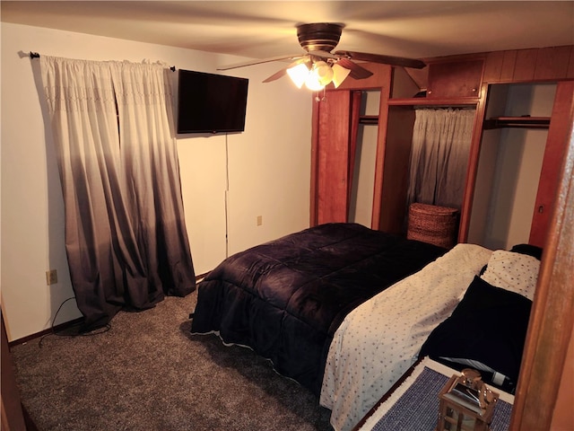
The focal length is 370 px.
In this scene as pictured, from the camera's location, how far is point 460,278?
2385 mm

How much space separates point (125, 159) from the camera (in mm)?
3211

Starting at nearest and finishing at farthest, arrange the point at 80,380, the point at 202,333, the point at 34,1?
the point at 34,1, the point at 80,380, the point at 202,333

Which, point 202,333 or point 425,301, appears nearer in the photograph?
point 425,301

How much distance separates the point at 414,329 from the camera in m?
1.88

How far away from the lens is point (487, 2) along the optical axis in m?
1.80

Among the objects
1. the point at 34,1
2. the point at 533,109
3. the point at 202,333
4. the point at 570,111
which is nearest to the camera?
the point at 570,111

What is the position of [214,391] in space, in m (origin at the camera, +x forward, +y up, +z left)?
(2.39, -1.13, 0.46)

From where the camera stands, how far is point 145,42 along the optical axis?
127 inches

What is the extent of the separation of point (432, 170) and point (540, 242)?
1386mm

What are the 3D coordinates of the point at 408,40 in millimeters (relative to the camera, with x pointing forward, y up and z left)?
(2801, 1305, -909)

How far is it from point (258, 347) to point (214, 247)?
1846mm

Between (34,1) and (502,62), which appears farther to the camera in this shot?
(502,62)

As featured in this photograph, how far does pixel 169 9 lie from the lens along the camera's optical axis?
2.04 m

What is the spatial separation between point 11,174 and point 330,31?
2.45 m

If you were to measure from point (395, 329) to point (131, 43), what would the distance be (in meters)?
3.03

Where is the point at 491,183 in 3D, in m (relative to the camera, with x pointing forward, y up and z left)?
(3.96, 0.34, -2.16)

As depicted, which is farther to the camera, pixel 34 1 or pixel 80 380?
pixel 80 380

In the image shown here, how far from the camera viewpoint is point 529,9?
192 cm

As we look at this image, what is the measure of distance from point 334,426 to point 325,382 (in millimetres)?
218

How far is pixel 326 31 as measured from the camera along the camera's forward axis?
91.5 inches

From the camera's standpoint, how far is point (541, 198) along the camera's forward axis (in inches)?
128

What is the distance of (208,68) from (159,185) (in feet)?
4.20
